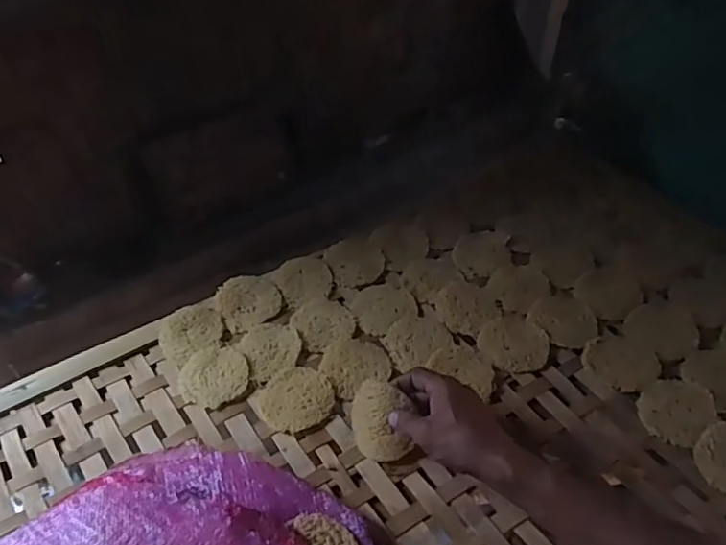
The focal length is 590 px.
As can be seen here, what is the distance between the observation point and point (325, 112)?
1.050 metres

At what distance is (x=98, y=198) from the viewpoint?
2.915ft

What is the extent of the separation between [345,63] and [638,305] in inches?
24.42

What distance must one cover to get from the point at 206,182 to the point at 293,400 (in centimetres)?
46.7

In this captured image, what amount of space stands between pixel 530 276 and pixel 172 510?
49.3 cm

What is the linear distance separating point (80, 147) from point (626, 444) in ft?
2.627

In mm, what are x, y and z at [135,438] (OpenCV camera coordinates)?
(-238, 175, 599)

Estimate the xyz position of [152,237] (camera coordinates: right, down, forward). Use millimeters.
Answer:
(-326, -48, 932)

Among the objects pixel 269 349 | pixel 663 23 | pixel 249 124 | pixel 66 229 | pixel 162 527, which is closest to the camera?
pixel 162 527

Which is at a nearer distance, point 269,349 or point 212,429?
point 212,429

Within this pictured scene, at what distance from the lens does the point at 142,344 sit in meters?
0.681

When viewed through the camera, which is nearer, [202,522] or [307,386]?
[202,522]

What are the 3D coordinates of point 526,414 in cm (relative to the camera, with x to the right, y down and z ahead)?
(17.2, 15.2, 60.1)

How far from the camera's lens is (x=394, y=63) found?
3.534 feet

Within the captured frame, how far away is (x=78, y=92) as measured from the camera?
32.85 inches

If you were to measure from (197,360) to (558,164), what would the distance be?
0.614 metres

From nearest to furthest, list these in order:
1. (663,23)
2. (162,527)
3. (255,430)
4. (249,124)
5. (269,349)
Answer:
(162,527) < (255,430) < (269,349) < (663,23) < (249,124)

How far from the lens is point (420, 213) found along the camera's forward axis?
80.9cm

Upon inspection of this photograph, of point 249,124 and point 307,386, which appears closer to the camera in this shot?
point 307,386

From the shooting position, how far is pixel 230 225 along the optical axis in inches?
38.68

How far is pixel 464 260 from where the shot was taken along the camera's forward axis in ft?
2.517

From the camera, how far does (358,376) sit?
0.638 meters

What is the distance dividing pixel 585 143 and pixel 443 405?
21.72 inches
